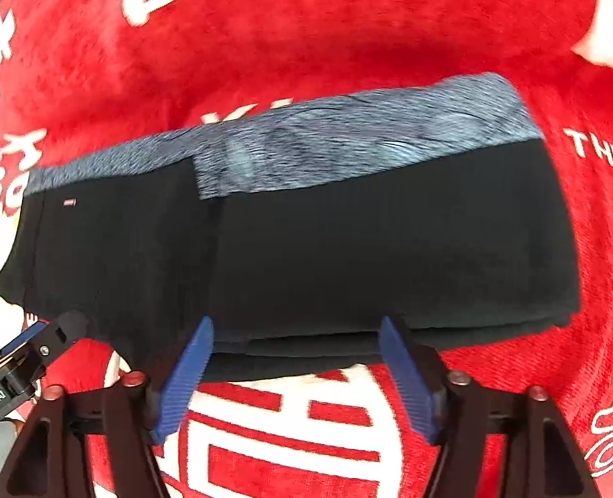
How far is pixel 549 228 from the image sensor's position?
0.131 m

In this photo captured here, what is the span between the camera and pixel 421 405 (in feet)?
0.241

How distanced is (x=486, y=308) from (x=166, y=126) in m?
0.326

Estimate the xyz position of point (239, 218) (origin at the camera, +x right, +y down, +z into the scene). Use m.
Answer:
(-0.040, -0.019, 0.179)

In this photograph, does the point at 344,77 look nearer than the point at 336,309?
No

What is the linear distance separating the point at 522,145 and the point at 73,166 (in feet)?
1.388

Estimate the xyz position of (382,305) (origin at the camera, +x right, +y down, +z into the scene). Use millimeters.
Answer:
(38, 28, 143)

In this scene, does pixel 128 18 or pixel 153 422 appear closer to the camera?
pixel 153 422

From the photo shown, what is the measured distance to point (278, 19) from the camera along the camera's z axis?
164 millimetres

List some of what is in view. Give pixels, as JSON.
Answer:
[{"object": "red blanket", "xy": [351, 7]}]

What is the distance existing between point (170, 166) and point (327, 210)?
0.138 meters

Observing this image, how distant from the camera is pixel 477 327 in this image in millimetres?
138

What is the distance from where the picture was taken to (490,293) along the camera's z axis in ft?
0.438

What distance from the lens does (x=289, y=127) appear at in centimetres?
17.6

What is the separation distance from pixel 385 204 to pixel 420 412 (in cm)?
10.9

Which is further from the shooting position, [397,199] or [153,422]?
[397,199]

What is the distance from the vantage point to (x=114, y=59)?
190mm

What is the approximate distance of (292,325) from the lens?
15.1cm
